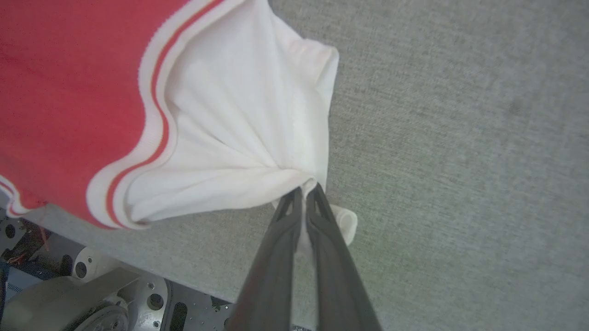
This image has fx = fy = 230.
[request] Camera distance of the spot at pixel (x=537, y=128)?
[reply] 10.7 centimetres
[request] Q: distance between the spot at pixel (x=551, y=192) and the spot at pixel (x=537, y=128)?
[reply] 3.3 centimetres
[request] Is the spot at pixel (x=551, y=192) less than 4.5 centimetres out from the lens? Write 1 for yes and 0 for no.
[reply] 0
